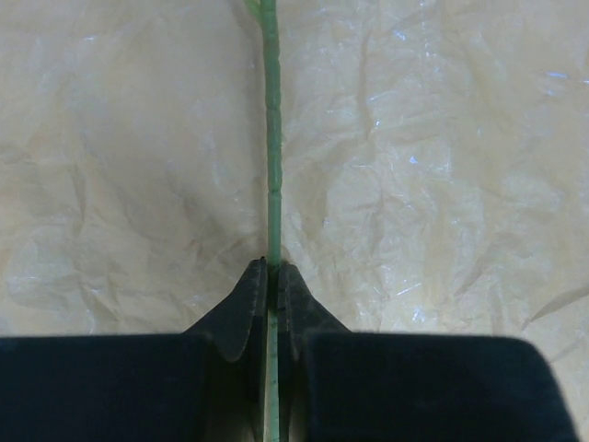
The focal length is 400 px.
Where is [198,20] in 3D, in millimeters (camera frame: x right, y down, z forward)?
(-31, -64, 125)

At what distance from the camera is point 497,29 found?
0.132 meters

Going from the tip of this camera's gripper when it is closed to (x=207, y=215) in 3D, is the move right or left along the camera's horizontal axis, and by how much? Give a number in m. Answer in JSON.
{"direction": "left", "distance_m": 0.021}

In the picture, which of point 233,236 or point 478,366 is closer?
point 478,366

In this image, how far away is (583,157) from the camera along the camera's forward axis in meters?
0.142

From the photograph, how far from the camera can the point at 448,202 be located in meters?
0.144

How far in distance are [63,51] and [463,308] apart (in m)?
0.167

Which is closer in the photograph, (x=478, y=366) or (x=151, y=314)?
(x=478, y=366)

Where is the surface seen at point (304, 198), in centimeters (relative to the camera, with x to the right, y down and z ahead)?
(0.3, -0.8, 14.0)

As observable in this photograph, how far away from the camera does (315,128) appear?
0.443 feet

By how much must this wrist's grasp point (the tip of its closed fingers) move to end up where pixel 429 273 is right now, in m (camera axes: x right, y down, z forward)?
(0.059, 0.001, 0.001)

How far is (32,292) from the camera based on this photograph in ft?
0.459

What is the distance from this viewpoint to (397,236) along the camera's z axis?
14.6cm

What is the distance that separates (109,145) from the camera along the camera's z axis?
0.431 feet

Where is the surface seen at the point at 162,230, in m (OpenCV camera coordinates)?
(-0.047, 0.003, 0.139)

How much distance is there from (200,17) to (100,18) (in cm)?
3.2

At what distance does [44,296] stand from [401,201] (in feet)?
0.440

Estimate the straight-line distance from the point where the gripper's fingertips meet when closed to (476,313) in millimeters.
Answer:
80

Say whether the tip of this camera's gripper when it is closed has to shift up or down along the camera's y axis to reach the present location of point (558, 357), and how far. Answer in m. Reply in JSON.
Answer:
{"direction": "down", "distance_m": 0.034}

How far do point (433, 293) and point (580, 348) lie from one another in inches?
2.40

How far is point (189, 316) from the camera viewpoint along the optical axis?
0.146 metres

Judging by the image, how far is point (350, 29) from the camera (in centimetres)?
12.9

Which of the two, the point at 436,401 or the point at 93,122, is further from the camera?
the point at 93,122

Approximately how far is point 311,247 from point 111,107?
0.273ft

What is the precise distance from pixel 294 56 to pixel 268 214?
0.053 meters
